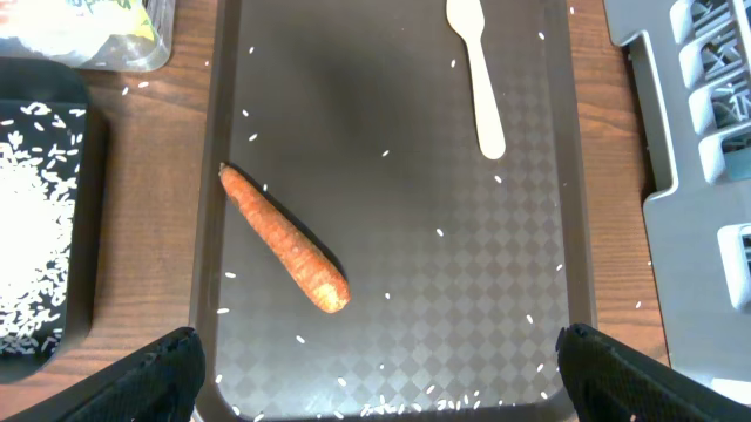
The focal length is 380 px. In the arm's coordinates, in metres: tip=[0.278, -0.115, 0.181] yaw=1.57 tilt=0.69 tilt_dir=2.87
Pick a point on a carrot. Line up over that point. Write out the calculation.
Carrot: pixel (313, 273)
Where the gripper would land: (323, 310)
Gap right in the image ≈ -0.007 m
Gap up in the image ≈ 0.023 m
Image right, in the arm's axes = (cos(yaw), sin(yaw)) = (cos(1.57), sin(1.57)) = (0.001, 1.000)
Image up, in the arm's axes = (-sin(yaw), cos(yaw)) = (-1.000, 0.001)
Move = gap right × image right + gap up × image up = -0.007 × (0.001, 1.000) + 0.023 × (-1.000, 0.001) = (-0.023, -0.007) m
Goal = tip + move = (0.278, -0.115) + (-0.023, -0.007) = (0.255, -0.122) m
Distance to move = √((-0.023)² + (-0.007)²) = 0.024 m
Lined up already (within 0.02 m)? 0.024 ≥ 0.02, so no
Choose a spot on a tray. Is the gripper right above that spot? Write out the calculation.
Tray: pixel (340, 81)
Where the gripper would land: (323, 310)
Gap right in the image ≈ 0.008 m
Gap up in the image ≈ 0.178 m
Image right, in the arm's axes = (cos(yaw), sin(yaw)) = (cos(1.57), sin(1.57)) = (0.001, 1.000)
Image up, in the arm's axes = (-sin(yaw), cos(yaw)) = (-1.000, 0.001)
Move = gap right × image right + gap up × image up = 0.008 × (0.001, 1.000) + 0.178 × (-1.000, 0.001) = (-0.178, 0.008) m
Goal = tip + move = (0.278, -0.115) + (-0.178, 0.008) = (0.100, -0.107) m
Distance to move = √((-0.178)² + 0.008²) = 0.178 m
Lined up (within 0.02 m)? 0.178 ≥ 0.02, so no
